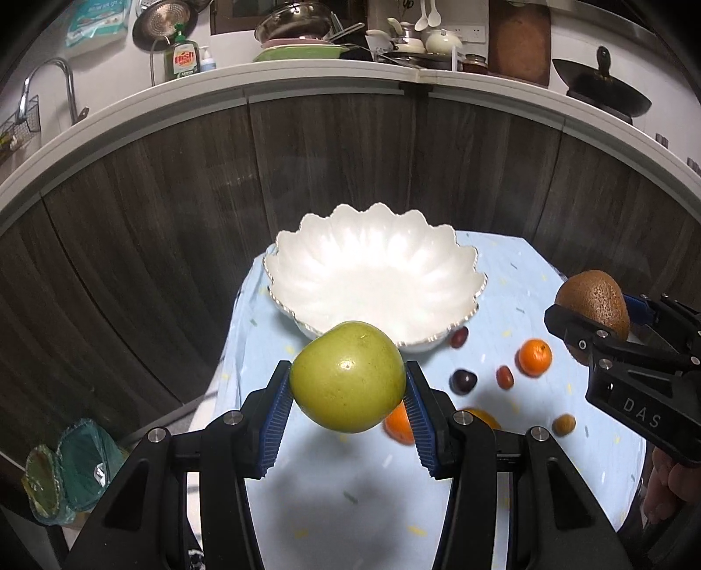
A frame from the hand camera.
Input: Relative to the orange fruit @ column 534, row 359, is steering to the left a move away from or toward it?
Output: Away from.
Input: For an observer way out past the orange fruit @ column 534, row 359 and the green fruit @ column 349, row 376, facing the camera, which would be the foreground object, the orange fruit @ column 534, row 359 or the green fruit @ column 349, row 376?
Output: The orange fruit.
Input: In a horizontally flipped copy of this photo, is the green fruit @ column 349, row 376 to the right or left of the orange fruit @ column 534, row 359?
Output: Right.
